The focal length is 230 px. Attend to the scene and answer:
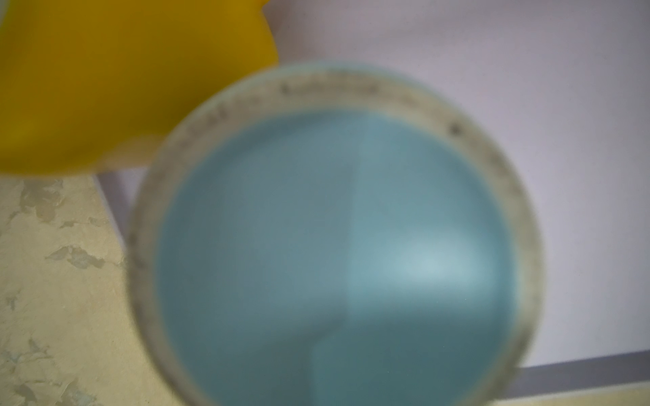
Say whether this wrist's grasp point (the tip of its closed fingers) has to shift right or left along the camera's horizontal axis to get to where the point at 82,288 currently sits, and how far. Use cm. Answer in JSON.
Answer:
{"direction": "left", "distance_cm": 16.4}

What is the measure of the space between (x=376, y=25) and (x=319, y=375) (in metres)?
0.139

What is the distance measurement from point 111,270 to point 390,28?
22.3 cm

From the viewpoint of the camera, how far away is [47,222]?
154 mm

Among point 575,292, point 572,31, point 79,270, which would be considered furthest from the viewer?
point 79,270

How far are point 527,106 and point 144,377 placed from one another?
0.999 ft

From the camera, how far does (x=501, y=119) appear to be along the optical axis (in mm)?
118

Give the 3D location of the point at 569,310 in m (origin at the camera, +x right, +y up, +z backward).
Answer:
(0.158, -0.065, -0.139)

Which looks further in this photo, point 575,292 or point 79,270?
point 79,270

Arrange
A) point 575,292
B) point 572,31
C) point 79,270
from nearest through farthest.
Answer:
point 572,31, point 575,292, point 79,270

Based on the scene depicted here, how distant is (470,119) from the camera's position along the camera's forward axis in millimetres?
117

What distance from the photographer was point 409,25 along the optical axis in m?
0.112

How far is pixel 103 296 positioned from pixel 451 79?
258mm

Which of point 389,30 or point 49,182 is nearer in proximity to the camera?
point 389,30

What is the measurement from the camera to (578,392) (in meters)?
0.139

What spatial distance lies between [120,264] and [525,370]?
11.02 inches

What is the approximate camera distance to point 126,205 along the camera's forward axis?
0.460 feet

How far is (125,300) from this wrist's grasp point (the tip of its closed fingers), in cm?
15.1

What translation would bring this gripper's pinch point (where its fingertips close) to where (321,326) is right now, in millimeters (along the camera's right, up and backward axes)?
(3, 26, 48)

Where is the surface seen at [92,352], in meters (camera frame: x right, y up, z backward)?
(-0.169, -0.113, -0.175)

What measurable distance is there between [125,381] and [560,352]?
0.311 metres

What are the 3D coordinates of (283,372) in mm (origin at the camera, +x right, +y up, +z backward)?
(-5, -32, -44)

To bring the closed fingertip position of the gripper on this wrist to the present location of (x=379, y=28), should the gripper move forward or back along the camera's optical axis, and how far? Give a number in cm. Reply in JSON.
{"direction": "forward", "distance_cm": 1.9}

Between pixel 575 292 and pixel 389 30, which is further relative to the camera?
pixel 575 292

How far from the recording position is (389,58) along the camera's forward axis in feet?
0.381

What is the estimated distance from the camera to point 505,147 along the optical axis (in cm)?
12.1

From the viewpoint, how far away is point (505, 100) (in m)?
0.116
